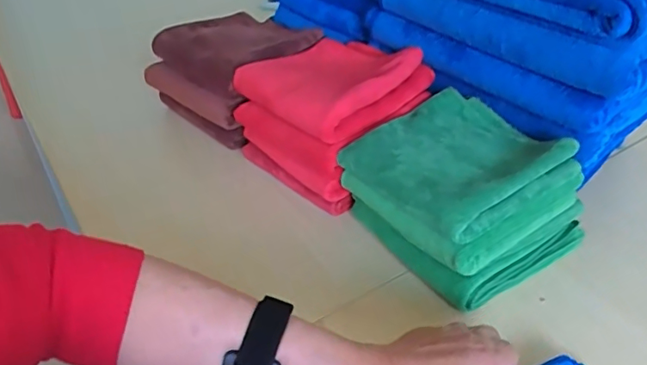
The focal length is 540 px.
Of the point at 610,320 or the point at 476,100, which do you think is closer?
the point at 610,320

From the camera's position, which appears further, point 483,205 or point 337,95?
point 337,95

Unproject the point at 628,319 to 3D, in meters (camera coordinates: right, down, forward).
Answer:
(0.261, 0.118, 0.461)

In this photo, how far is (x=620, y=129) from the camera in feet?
1.761

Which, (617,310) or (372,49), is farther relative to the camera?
(372,49)

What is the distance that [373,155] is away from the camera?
1.618ft

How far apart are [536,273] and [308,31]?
1.412 feet

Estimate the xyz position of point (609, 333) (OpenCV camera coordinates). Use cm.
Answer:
(24.0, 12.7, 45.2)

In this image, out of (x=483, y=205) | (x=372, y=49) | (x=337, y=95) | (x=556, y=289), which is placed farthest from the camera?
(x=372, y=49)

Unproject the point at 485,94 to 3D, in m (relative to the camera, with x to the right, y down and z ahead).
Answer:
(0.172, -0.094, 0.572)

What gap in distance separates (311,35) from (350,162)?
27.8cm

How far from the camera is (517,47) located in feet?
1.693

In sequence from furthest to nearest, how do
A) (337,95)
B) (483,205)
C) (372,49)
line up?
(372,49), (337,95), (483,205)

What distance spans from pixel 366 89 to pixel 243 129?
171 millimetres

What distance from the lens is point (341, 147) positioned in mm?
524

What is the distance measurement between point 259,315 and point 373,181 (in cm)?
19.5

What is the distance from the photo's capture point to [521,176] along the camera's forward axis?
1.488 feet

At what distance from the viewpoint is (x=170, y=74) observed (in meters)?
0.725

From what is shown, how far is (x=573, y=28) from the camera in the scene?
1.519 feet

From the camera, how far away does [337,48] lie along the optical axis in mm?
692

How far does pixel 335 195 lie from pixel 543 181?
198mm

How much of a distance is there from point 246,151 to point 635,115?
42.5 cm

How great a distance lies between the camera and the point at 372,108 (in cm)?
55.7
